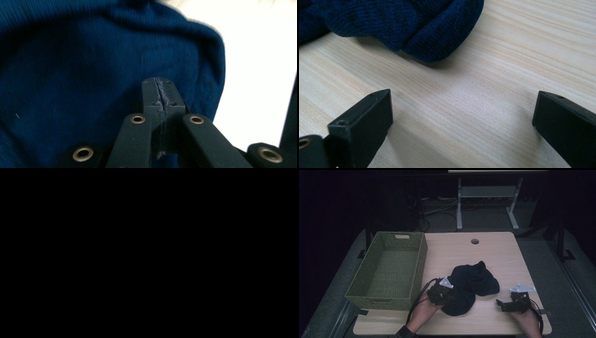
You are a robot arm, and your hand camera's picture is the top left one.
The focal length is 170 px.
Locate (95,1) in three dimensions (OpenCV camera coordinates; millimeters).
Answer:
(-48, -75, 152)

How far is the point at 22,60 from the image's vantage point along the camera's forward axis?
0.132 meters

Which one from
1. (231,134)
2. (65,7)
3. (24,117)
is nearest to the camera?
(24,117)

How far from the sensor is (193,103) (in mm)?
144

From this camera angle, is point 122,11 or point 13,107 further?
point 122,11

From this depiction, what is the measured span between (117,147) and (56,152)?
79 millimetres

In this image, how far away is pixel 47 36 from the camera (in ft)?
0.466

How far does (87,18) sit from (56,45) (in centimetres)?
3.8

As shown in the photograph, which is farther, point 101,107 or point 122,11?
point 122,11

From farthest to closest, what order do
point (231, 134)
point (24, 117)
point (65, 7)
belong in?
point (231, 134) > point (65, 7) > point (24, 117)

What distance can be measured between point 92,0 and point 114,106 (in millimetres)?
95

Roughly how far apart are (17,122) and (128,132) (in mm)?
94

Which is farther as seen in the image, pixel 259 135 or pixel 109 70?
pixel 259 135

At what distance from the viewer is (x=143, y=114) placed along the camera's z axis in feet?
0.253

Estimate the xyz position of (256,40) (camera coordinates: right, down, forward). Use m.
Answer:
(0.121, -0.048, 0.197)

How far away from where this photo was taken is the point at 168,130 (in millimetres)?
84

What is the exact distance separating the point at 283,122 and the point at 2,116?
0.239 m

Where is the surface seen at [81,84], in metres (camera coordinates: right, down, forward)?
(-0.055, 0.000, 0.137)

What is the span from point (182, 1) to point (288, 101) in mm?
153

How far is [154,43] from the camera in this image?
163 millimetres

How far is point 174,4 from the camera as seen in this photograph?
19.2cm

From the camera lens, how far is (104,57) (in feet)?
0.481

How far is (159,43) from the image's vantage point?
16.3 centimetres
